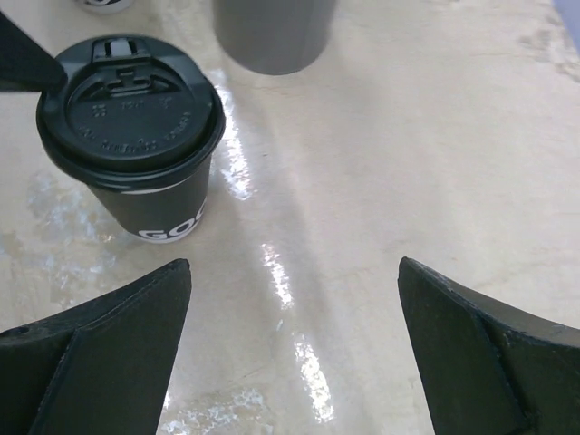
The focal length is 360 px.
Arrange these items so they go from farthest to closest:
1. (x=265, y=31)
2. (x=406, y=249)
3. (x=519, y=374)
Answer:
1. (x=406, y=249)
2. (x=265, y=31)
3. (x=519, y=374)

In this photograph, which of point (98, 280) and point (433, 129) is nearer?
point (98, 280)

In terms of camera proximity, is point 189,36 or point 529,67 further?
point 529,67

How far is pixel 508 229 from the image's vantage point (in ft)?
1.049

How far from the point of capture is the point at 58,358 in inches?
2.62

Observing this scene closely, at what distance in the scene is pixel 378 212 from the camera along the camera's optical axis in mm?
308

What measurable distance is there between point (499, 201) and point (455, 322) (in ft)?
0.894

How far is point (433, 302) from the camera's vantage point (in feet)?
0.365

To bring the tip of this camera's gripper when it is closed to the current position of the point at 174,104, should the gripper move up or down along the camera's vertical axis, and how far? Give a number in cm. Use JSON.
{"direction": "up", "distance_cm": 7.7}

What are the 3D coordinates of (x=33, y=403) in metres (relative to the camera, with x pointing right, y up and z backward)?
(-0.046, -0.032, -0.062)

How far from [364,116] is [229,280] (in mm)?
186

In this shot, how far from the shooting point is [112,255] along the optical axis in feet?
0.907

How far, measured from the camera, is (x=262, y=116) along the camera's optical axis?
0.310m

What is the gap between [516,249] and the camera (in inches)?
12.50

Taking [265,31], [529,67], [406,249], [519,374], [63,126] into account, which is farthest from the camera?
[529,67]

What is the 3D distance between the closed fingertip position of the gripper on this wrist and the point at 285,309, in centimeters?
14.6

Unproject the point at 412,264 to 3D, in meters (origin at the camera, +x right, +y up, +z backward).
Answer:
(0.043, -0.015, -0.134)

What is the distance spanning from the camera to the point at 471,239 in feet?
1.030

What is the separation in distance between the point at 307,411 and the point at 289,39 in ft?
0.947

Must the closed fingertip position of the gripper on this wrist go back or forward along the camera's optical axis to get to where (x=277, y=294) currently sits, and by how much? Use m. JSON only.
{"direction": "forward", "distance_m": 0.137}

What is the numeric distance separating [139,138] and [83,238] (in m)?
0.153

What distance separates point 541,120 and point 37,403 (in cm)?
42.0

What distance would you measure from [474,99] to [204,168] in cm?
27.6

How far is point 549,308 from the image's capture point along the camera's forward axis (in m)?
0.312

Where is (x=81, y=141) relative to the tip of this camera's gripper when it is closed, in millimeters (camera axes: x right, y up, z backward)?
(-96, 55, -10)

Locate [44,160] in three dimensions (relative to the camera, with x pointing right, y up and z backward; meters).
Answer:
(-0.202, 0.050, -0.282)
